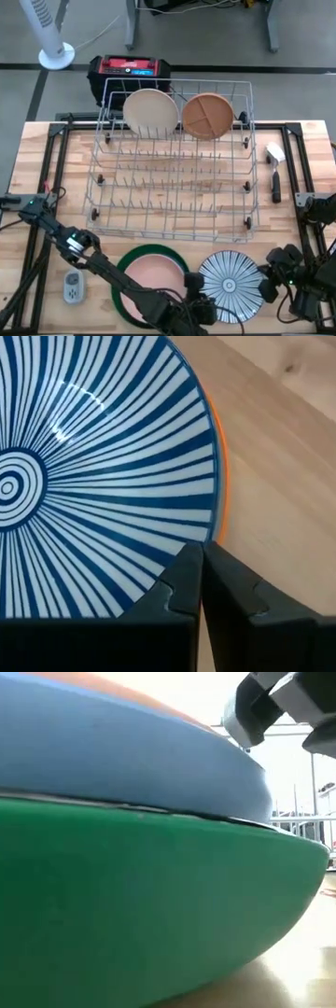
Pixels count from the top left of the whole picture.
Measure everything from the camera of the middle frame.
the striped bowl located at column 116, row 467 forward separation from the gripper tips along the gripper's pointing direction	4.1 centimeters
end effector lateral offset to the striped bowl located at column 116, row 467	Left 4.0 centimeters
